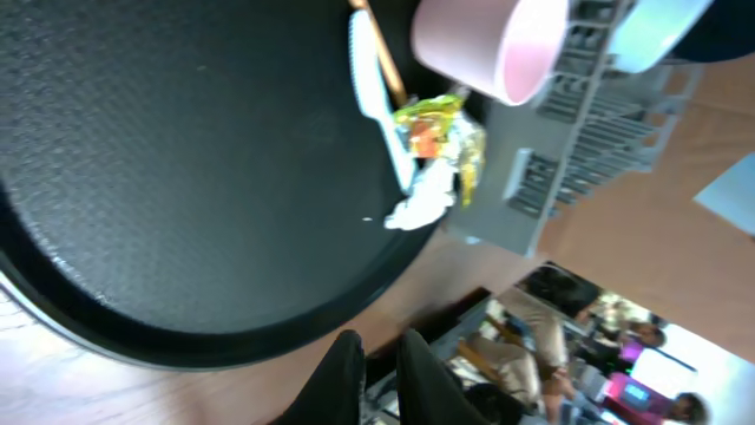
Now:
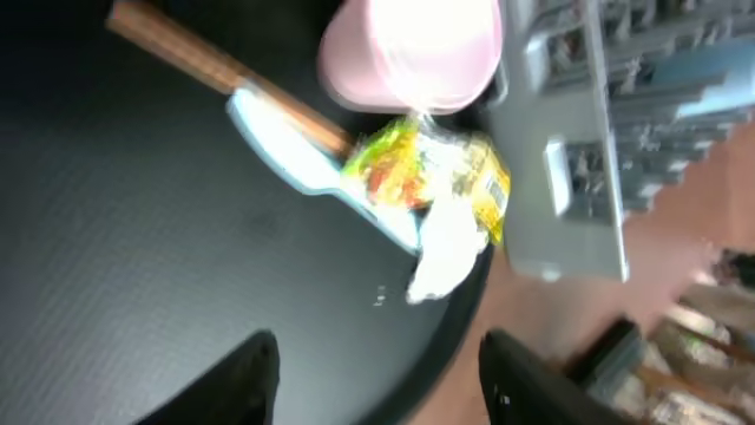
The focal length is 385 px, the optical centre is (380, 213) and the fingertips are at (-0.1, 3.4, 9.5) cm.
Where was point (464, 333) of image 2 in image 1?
[409, 263]
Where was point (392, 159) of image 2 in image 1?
[434, 118]
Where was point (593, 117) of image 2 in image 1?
[562, 145]
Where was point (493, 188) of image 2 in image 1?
[477, 165]
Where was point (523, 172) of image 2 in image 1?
[492, 162]
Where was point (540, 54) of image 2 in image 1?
[549, 83]
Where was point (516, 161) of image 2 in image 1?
[491, 151]
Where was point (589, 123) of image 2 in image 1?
[557, 148]
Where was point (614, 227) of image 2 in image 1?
[538, 220]
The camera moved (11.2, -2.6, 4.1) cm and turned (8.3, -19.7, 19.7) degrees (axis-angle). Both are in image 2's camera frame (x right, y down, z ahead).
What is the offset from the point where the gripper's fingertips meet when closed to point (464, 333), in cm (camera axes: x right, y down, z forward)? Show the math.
In image 1: (409, 263)
Lens distortion: small
Without the rotation = (409, 263) rotated by (-8.3, 19.7, -19.7) degrees = (580, 289)
Shift in x = 580 - 464 = 116 px
Pixels from centre = 580 - 380 = 200 px
Depth = (focal length * move right - pixels from centre * move ahead) / shift = (385 * 11.2 - 200 * 4.1) / 116 = (4312 - 820) / 116 = 3492 / 116 = 30.1 cm
Right of the camera = (x - centre x) * depth / focal length = (464 - 380) * 30.1 / 385 = 6.6 cm
Down from the camera = (y - centre y) * depth / focal length = (333 - 213) * 30.1 / 385 = 9.4 cm
Offset = (right, down, depth) - fingertips = (6.6, 9.4, 30.1) - (-0.1, 3.4, 9.5) = (6.7, 6.0, 20.6) cm
Between the fingers? no
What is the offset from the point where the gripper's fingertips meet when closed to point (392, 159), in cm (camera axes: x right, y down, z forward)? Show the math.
In image 1: (434, 118)
Lens distortion: small
Without the rotation = (434, 118) rotated by (-8.3, 19.7, -19.7) degrees = (545, 131)
Shift in x = 545 - 392 = 153 px
Pixels from centre = 545 - 380 = 165 px
Depth = (focal length * move right - pixels from centre * move ahead) / shift = (385 * 11.2 - 165 * 4.1) / 153 = (4312 - 676.5) / 153 = 3635.5 / 153 = 23.8 cm
Right of the camera = (x - centre x) * depth / focal length = (392 - 380) * 23.8 / 385 = 0.7 cm
Down from the camera = (y - centre y) * depth / focal length = (159 - 213) * 23.8 / 385 = -3.3 cm
Offset = (right, down, depth) - fingertips = (0.7, -3.3, 23.8) - (-0.1, 3.4, 9.5) = (0.8, -6.7, 14.3) cm
Between the fingers? no
